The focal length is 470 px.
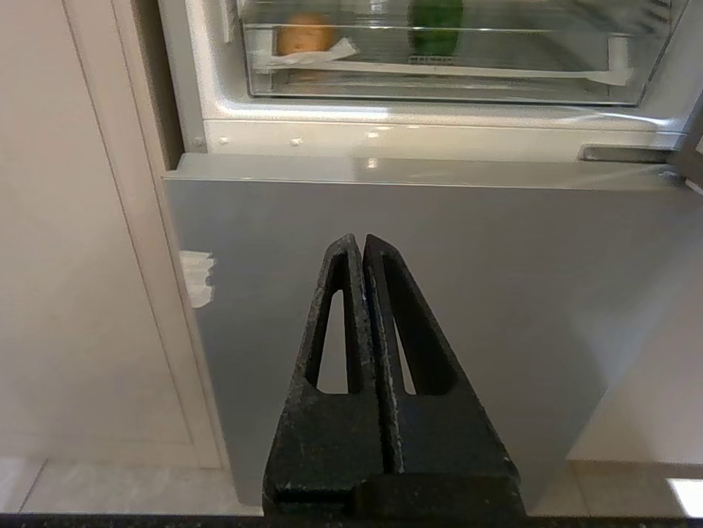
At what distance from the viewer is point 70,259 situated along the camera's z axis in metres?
0.66

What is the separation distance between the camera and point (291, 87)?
53.7cm

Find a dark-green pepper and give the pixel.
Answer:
(436, 20)

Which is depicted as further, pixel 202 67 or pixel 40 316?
pixel 40 316

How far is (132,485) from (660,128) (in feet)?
3.72

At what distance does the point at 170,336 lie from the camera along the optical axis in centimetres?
76.0

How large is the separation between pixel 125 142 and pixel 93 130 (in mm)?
38

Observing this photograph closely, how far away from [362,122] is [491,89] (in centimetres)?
15.1

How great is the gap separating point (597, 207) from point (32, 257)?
74.1cm

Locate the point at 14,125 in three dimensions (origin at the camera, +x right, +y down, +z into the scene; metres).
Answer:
(-0.397, -0.163, 0.532)

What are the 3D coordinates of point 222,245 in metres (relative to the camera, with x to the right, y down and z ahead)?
(-0.152, -0.022, 0.553)

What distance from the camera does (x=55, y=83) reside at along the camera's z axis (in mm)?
504

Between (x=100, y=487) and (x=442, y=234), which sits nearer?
(x=442, y=234)

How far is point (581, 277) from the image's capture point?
1.981ft

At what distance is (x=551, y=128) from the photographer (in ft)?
1.78

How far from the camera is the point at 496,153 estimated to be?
557 mm

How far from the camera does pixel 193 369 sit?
0.81 m
